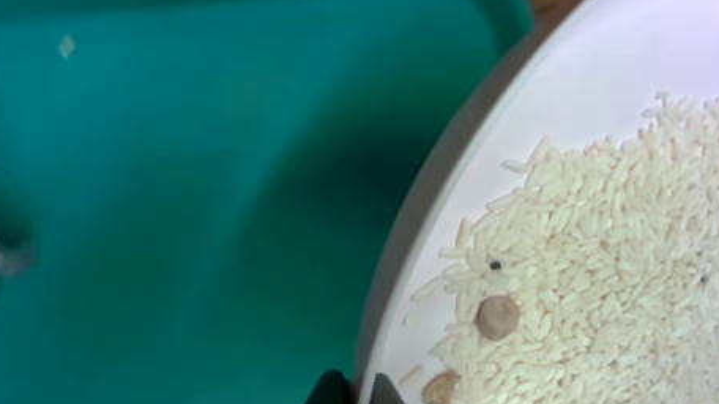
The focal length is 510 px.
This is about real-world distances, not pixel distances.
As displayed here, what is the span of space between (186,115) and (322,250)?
0.281ft

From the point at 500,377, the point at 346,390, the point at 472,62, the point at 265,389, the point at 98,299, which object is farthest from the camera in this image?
the point at 472,62

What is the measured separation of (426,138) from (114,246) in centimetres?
15.2

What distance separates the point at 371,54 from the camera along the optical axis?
243 millimetres

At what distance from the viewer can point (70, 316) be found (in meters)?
0.208

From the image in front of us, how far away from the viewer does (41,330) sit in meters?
0.205

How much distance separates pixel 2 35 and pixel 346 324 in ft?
0.616

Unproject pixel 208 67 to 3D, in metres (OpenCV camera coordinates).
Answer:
(-0.065, -0.058, 0.219)

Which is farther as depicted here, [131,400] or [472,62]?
[472,62]

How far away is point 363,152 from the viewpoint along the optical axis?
9.70 inches

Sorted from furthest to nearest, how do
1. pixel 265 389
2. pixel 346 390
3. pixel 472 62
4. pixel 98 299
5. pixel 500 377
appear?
pixel 472 62 > pixel 265 389 > pixel 98 299 > pixel 500 377 > pixel 346 390

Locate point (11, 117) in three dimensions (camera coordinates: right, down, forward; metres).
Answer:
(-0.135, -0.033, 0.196)

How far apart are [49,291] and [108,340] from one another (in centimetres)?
3.1

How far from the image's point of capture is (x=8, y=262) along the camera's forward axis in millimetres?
197

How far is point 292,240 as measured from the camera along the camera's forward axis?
0.780 ft

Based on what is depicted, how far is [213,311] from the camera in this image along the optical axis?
22.8 centimetres

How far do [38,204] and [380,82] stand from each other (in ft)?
0.513

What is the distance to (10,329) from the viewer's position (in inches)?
7.90

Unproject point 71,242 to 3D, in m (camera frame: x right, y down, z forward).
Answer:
(-0.118, 0.016, 0.206)

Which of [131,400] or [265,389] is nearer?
[131,400]

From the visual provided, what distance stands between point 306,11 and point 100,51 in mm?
89

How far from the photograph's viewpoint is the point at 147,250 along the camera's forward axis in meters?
0.216
